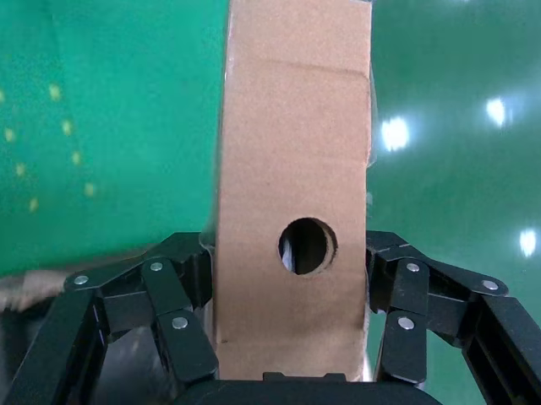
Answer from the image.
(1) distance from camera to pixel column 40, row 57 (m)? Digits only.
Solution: 0.556
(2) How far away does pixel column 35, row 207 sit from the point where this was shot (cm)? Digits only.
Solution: 53.3
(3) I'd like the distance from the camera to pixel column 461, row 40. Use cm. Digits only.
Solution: 83.5
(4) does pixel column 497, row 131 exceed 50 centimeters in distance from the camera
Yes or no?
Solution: Yes
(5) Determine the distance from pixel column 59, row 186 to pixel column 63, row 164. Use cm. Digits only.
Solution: 3.5
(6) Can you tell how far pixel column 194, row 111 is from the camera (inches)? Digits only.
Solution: 24.9
